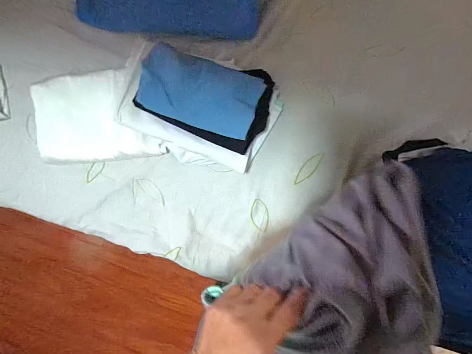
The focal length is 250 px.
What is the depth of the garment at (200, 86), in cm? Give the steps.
Edge pixels: (140, 71), (255, 113)
Real size ≈ 22.5 cm
Size in the image = sqrt((255 - 140)^2 + (113 - 71)^2) = 122 px
Depth = focal length * real size / size in the image = 250 * 22.5 / 122 = 46.1 cm
